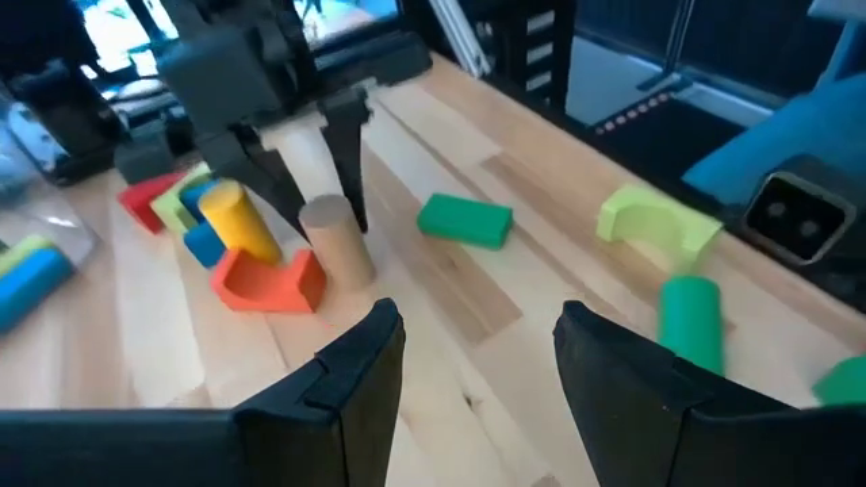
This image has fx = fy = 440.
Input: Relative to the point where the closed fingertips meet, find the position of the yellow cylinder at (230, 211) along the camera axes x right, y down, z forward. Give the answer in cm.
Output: (-13.7, -4.1, 15.8)
